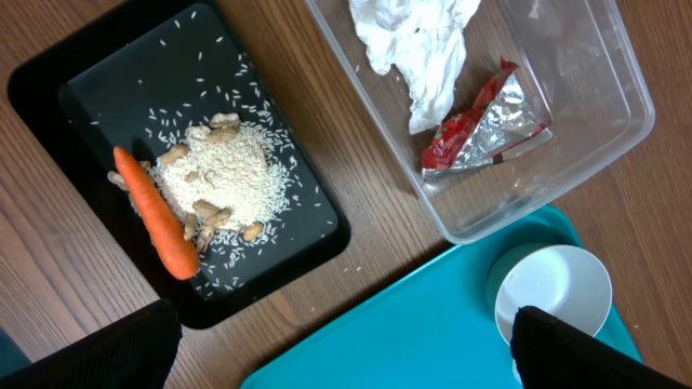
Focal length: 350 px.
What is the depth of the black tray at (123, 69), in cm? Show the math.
Physical size: about 27.6 cm
Opposite edges: (94, 21), (260, 296)
Size in the image = sqrt((260 - 94)^2 + (296 - 21)^2) = 321 px
Distance = focal length * physical size / size in the image = 350 * 27.6 / 321 = 30.1 cm
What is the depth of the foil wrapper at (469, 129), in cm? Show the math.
Physical size: about 10.7 cm
Opposite edges: (422, 153), (527, 100)
Size in the image = sqrt((527 - 422)^2 + (153 - 100)^2) = 118 px
Distance = focal length * physical size / size in the image = 350 * 10.7 / 118 = 31.7 cm
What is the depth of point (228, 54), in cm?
31.9
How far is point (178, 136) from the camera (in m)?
0.328
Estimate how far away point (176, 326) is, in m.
0.095
